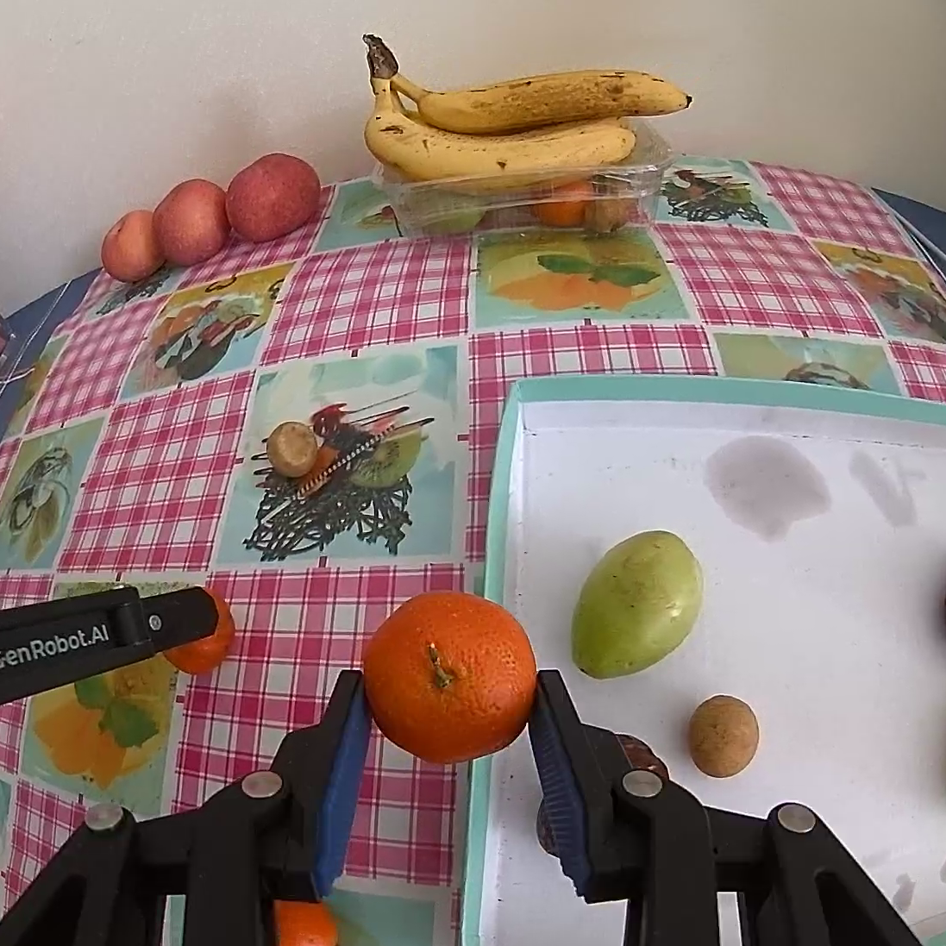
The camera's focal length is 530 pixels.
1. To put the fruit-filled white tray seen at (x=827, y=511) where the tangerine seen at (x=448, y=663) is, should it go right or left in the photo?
left
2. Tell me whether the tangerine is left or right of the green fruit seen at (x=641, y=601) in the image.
left
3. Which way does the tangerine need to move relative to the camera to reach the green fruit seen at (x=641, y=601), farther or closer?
farther
